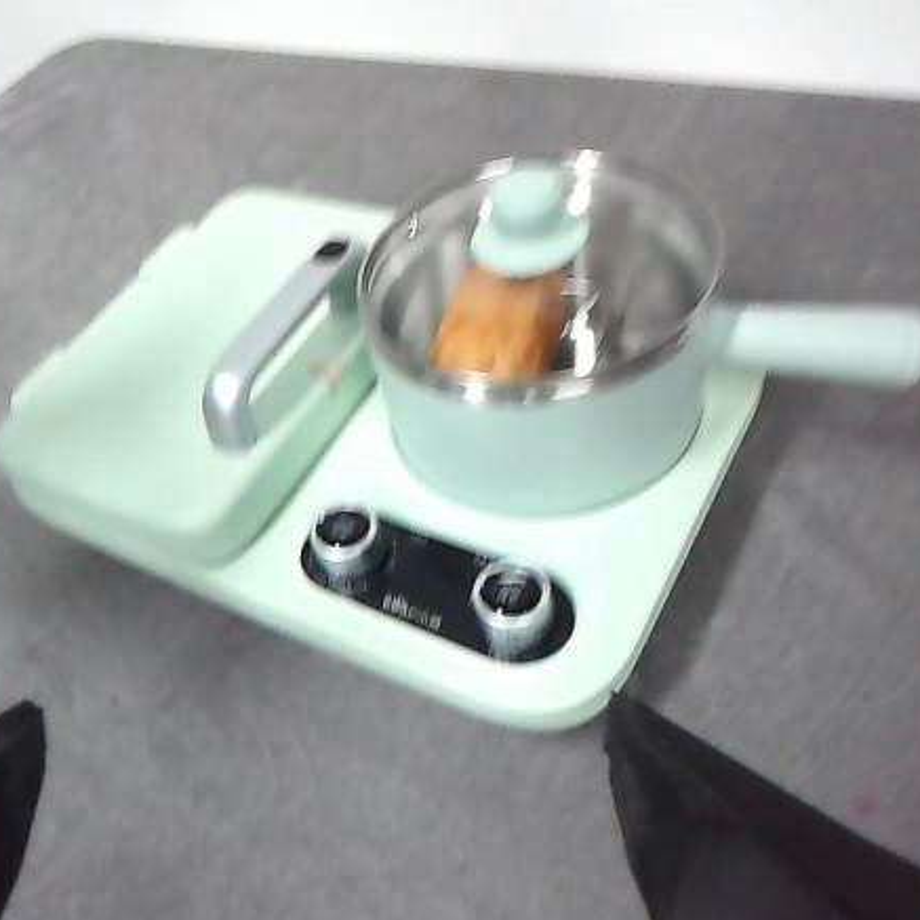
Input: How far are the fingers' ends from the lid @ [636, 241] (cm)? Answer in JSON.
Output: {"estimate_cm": 39.0}
